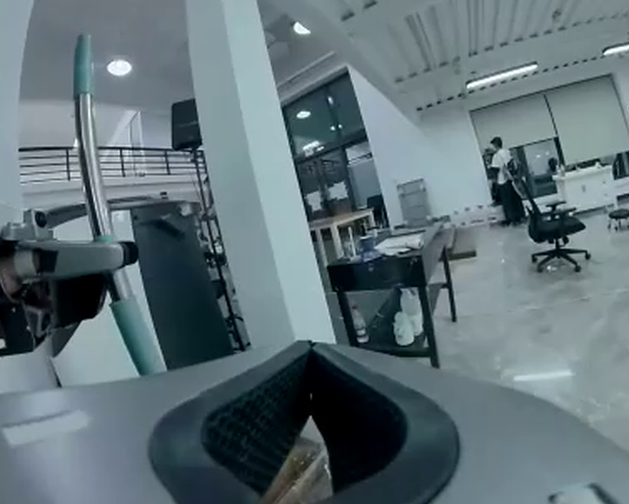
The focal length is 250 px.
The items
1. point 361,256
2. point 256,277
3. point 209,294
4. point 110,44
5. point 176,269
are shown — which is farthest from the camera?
point 110,44

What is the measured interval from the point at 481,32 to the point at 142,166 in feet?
24.652

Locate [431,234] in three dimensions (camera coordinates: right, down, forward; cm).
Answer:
(71.5, -9.7, 146.0)

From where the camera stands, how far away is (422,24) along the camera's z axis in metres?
1.964

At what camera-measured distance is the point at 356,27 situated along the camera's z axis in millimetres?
1820

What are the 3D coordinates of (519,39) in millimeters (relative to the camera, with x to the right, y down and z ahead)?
(2939, -2898, 2190)

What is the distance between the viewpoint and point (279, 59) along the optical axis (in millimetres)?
5589

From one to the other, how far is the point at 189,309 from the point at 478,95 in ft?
19.211

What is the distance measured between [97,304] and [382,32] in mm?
3201

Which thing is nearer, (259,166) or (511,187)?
(259,166)

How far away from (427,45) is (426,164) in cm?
289.7

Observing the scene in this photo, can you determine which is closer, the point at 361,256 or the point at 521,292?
the point at 361,256

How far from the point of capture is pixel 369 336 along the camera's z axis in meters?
1.493

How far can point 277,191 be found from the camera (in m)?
0.791

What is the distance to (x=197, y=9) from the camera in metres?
0.697

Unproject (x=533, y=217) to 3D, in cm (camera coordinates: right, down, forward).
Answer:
(234.4, -30.3, 218.7)

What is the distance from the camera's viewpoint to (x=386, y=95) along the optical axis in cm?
336.4

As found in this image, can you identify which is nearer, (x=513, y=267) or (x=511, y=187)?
(x=513, y=267)

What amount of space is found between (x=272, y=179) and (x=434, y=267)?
0.963m

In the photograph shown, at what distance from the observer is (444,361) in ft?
5.060

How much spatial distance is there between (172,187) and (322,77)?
4.912 metres

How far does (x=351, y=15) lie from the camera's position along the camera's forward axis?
5.803ft

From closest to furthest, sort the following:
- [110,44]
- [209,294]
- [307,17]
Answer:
[209,294] < [307,17] < [110,44]
